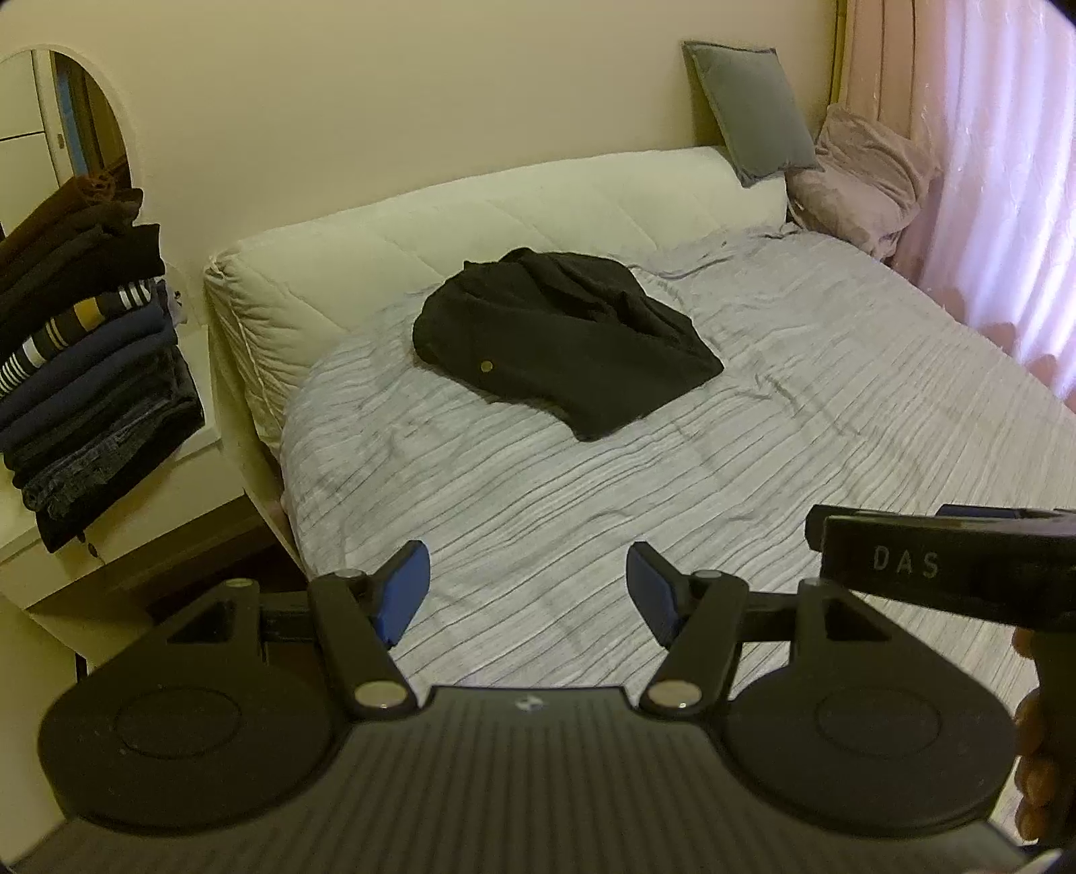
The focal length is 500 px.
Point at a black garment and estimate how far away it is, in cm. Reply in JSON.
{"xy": [564, 341], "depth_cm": 69.6}
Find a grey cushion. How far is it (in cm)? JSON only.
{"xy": [750, 108], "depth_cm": 108.4}
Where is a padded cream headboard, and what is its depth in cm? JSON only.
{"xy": [430, 221], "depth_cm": 86.0}
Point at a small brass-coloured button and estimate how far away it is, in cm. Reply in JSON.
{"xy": [487, 366], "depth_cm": 68.1}
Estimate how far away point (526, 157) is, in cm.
103.9
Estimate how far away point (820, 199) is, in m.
1.22
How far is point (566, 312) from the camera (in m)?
0.75
